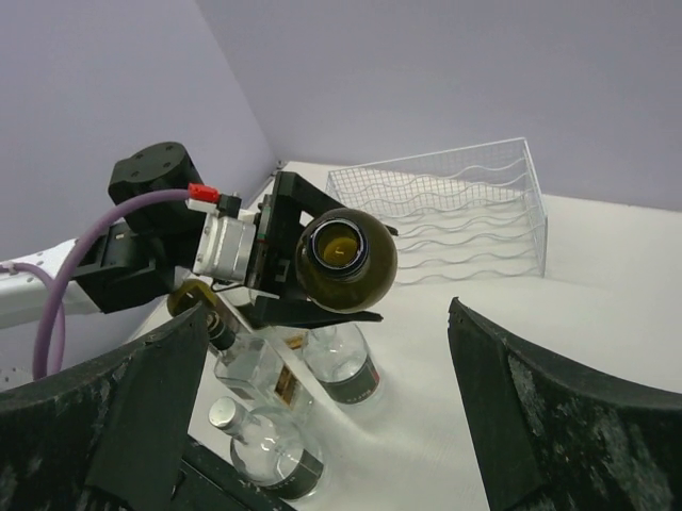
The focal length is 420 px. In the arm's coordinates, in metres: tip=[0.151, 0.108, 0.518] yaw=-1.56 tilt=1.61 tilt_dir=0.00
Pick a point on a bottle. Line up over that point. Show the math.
Bottle: at (346, 256)
Going straight down, the gripper lands: below the image
Error right in the image ≈ -0.015 m
Error up in the image ≈ 0.108 m
Image right, in the arm's axes = (cos(yaw), sin(yaw)) = (cos(-1.56), sin(-1.56)) = (0.011, -1.000)
Image up, in the arm's axes = (-sin(yaw), cos(yaw)) = (1.000, 0.011)
Move = error right × image right + error up × image up = -0.015 × (0.011, -1.000) + 0.108 × (1.000, 0.011) = (0.108, 0.016) m
Target = tip + move = (0.151, 0.108) + (0.108, 0.016) = (0.259, 0.124) m
Length of the move = √(0.108² + 0.016²) = 0.109 m
Lined up to begin with (within 0.02 m)? 0.109 ≥ 0.02, so no
